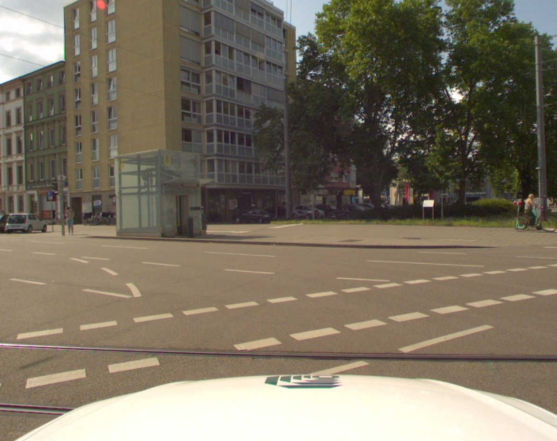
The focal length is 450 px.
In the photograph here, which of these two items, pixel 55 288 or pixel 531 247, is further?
pixel 531 247

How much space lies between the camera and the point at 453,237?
62.2 feet

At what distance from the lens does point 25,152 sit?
54.6 m

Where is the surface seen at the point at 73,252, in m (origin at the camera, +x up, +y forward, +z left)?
(-1.11, 16.57, 7.28)

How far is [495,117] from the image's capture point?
3219 cm

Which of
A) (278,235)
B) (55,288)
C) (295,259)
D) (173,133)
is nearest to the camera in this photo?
(55,288)

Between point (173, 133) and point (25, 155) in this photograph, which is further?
point (25, 155)

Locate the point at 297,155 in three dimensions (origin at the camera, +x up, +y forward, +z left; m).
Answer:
(5.11, 36.11, -1.56)

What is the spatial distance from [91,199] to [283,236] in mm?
31667

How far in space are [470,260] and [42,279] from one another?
10094 mm

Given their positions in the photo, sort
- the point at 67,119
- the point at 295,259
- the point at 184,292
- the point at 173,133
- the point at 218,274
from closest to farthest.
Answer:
the point at 184,292 → the point at 218,274 → the point at 295,259 → the point at 173,133 → the point at 67,119

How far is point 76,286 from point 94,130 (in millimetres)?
40913

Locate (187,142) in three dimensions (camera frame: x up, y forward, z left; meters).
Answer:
(7.58, 44.62, 8.84)

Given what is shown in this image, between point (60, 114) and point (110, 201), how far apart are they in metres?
12.0

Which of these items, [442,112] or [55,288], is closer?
[55,288]

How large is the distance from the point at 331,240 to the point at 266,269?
316 inches

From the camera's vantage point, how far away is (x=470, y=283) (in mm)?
7863

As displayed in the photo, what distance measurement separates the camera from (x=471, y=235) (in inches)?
757

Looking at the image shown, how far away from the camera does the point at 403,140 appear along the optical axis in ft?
130

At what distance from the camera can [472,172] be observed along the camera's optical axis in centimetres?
4072

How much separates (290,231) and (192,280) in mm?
16409

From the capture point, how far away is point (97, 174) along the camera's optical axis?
46.0 m

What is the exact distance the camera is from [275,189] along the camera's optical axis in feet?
163
